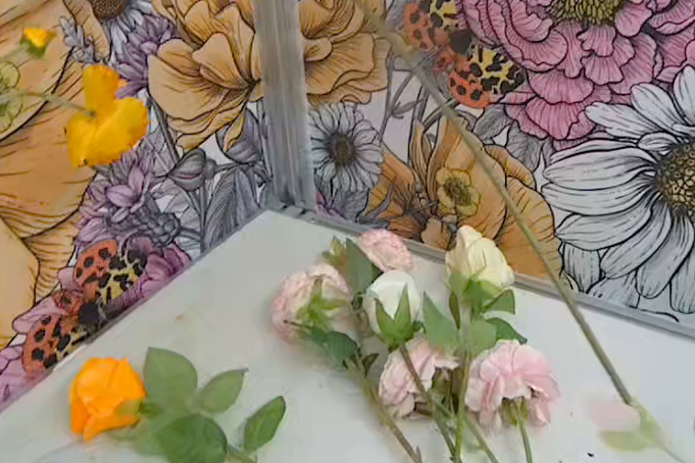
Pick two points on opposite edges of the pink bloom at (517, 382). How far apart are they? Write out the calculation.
True size ≈ 7.2 cm
Edges: (468, 385), (557, 381)
Apparent size = √((557 - 468)² + (385 - 381)²) = 89 px
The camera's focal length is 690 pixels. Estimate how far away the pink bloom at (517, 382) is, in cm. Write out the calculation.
Distance = focal length · true size / apparent size = 690 · 7.2 / 89 = 55.8 cm
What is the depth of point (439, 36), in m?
0.763
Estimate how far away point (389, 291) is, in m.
0.618
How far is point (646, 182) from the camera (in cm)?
71.3
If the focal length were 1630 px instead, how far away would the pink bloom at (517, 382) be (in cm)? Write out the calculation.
Distance = focal length · true size / apparent size = 1630 · 7.2 / 89 = 131.9 cm
